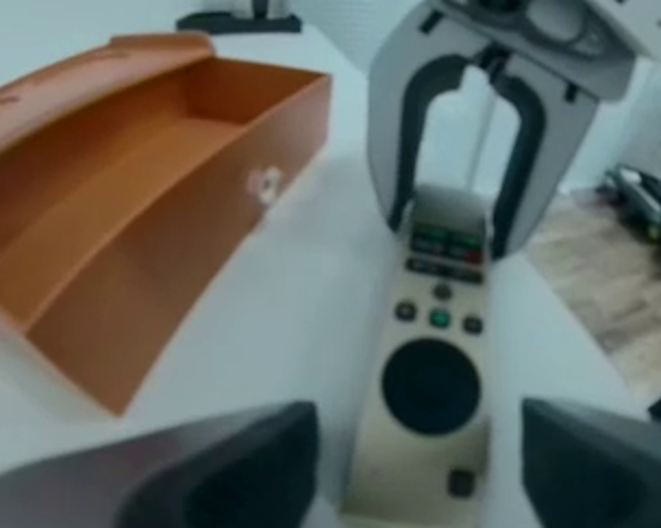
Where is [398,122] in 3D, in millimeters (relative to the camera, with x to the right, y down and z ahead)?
(31, -69, 149)

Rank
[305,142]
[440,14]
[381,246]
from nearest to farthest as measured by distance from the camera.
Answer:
[440,14] < [381,246] < [305,142]

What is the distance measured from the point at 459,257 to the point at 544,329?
0.189 feet

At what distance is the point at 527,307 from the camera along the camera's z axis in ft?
0.481

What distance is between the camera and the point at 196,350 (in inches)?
5.41

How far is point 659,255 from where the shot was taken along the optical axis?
3.856ft

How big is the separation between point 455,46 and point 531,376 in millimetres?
155

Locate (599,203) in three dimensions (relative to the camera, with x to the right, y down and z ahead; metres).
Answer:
(1.551, -0.354, 1.487)

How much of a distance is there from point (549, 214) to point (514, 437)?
5.555ft

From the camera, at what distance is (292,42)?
0.629 meters

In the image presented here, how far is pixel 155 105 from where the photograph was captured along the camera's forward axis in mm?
244

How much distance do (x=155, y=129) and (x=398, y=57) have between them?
216 millimetres

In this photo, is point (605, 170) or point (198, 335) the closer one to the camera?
point (198, 335)

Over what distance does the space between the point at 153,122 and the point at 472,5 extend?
0.820 ft

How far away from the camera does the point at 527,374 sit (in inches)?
4.79

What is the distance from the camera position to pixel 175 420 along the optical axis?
0.117 m

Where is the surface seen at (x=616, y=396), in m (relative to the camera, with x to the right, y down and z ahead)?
(0.124, 0.064, 0.107)

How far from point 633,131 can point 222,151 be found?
229.2 cm

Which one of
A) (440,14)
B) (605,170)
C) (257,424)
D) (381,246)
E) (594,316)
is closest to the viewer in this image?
(257,424)

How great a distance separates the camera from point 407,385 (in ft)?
0.338

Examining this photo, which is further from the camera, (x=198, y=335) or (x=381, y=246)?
(x=381, y=246)

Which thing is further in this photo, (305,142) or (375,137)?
(305,142)

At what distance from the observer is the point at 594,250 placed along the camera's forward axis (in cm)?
122.0
